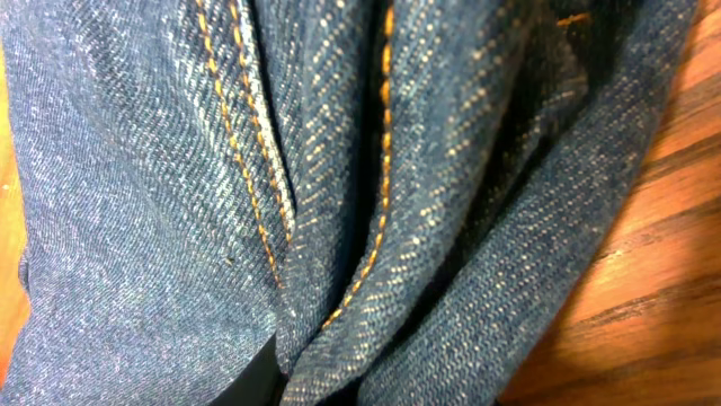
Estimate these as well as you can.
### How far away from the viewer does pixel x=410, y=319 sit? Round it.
About 8 cm

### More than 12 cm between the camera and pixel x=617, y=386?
No

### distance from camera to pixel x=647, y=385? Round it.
About 7 cm

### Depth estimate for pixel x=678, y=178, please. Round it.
About 7 cm

